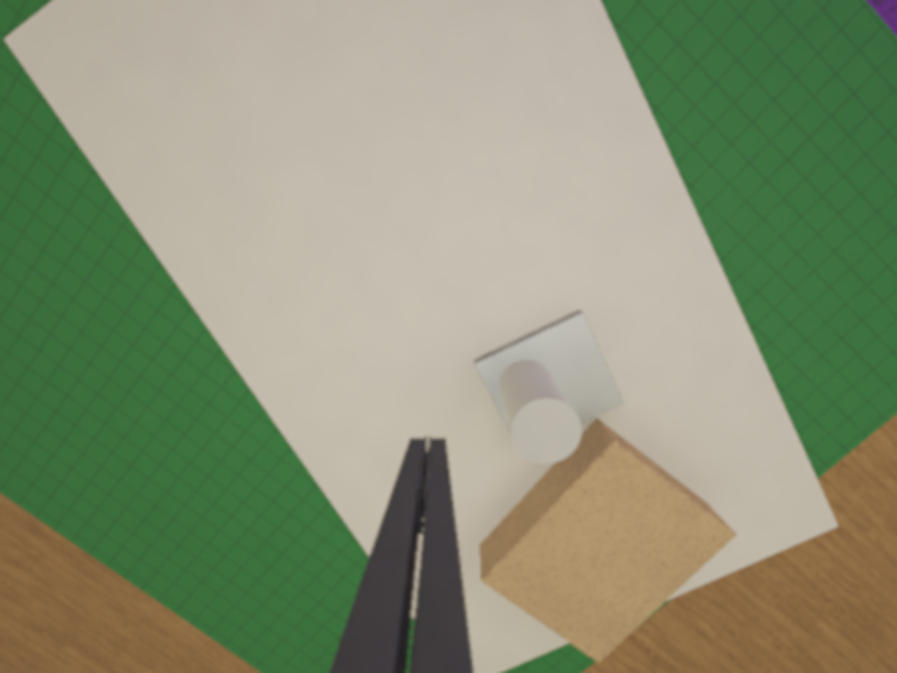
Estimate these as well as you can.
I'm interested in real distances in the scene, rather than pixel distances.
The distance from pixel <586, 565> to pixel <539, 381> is 140 mm.
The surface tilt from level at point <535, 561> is 0°.
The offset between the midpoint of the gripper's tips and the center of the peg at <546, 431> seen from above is 56 mm.
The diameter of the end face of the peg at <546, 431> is 35 mm.
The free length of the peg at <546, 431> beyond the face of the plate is 69 mm.
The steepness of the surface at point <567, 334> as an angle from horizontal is 1°.
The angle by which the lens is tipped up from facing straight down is 13°.
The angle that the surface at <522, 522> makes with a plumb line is 1°.
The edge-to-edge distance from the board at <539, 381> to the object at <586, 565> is 6 mm.
